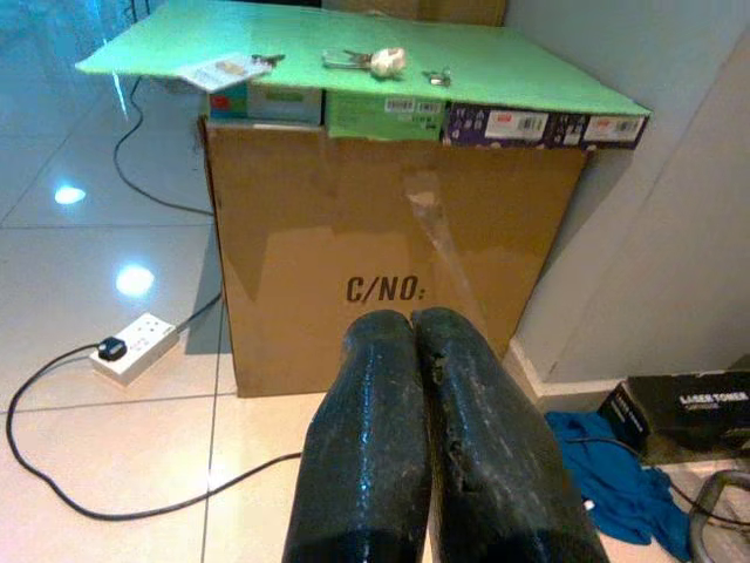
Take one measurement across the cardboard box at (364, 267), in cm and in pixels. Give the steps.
Actual size ≈ 50.4 cm
Edge pixels: (221, 259), (536, 277)
Size in pixels = √((536 - 221)² + (277 - 259)²) = 316 px
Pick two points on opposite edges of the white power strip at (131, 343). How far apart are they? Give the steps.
Actual size ≈ 9.2 cm
Edge pixels: (121, 330), (149, 367)
Size in pixels = √((149 - 121)² + (367 - 330)²) = 46 px
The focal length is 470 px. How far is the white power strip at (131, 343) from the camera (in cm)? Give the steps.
Depth = focal length × actual size / size in pixels = 470 × 9.2 / 46 = 94.0 cm
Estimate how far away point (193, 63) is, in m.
0.491
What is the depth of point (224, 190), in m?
0.589
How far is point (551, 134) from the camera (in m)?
0.559
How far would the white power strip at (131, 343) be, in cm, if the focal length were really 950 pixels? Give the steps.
Depth = focal length × actual size / size in pixels = 950 × 9.2 / 46 = 190.0 cm
